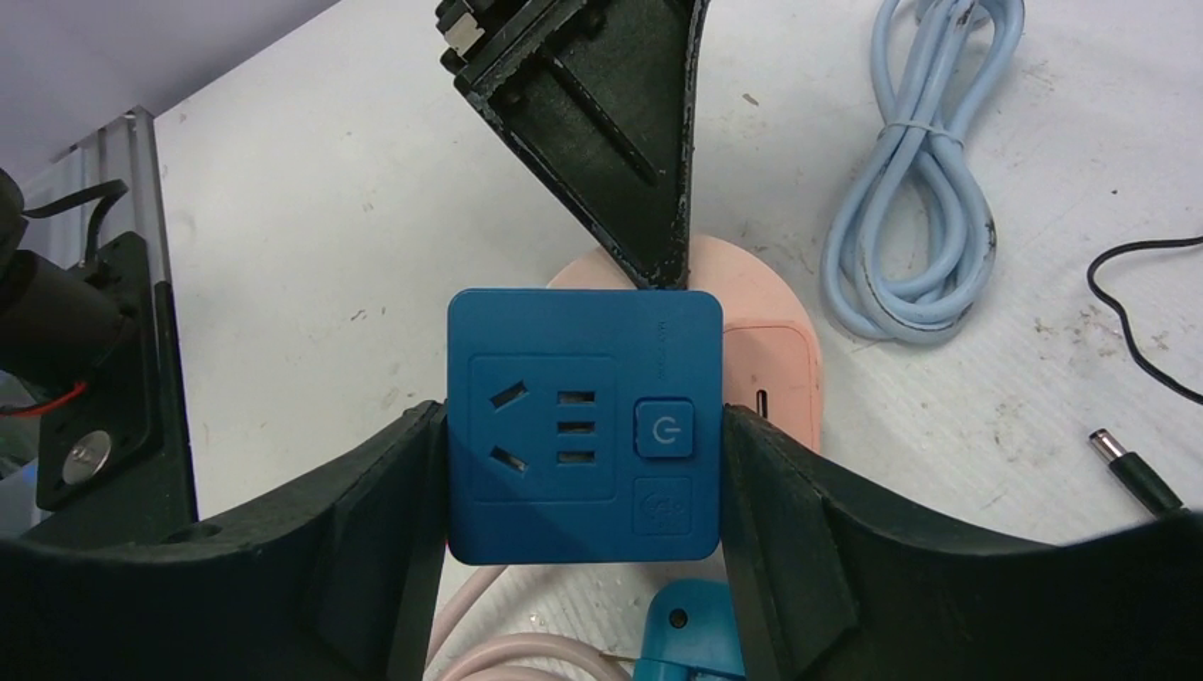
### Teleop here, how wide is the dark blue cube adapter so I can set the jaws? A rough figure will do.
6 centimetres

### In this picture, how far from the camera is the dark blue cube adapter? A rough figure will do.
13 centimetres

